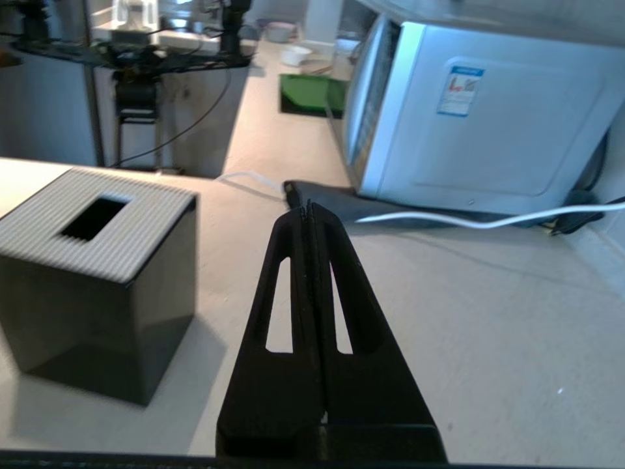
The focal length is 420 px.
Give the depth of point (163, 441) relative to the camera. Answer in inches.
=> From where the picture was taken, point (163, 441) is about 13.2 inches away.
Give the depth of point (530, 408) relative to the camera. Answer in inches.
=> From where the picture was taken, point (530, 408) is about 17.0 inches away.
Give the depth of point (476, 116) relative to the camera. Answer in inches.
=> From where the picture was taken, point (476, 116) is about 24.5 inches away.
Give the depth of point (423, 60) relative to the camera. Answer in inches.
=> From where the picture was taken, point (423, 60) is about 22.5 inches away.
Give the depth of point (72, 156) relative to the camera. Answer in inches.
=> From where the picture was taken, point (72, 156) is about 66.2 inches away.
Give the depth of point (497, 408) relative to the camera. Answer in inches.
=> From where the picture was taken, point (497, 408) is about 16.8 inches away.
